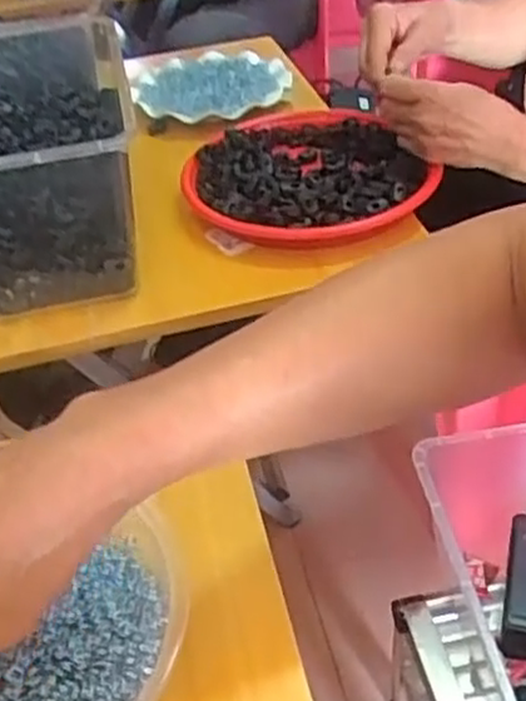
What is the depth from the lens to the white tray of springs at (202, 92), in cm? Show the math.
Opposite edges: (131, 95), (292, 77)
True size parallel to the image plane ≈ 19.6 cm
Apparent size = √((292 − 131)² + (95 − 77)²) = 162 px
Focal length ≈ 820 px
Distance = focal length × true size / apparent size = 820 × 19.6 / 162 = 99.2 cm
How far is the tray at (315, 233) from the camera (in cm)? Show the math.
Opposite edges: (180, 189), (443, 169)
True size parallel to the image plane ≈ 25.4 cm
Apparent size = √((443 − 180)² + (189 − 169)²) = 264 px
Distance = focal length × true size / apparent size = 820 × 25.4 / 264 = 78.9 cm
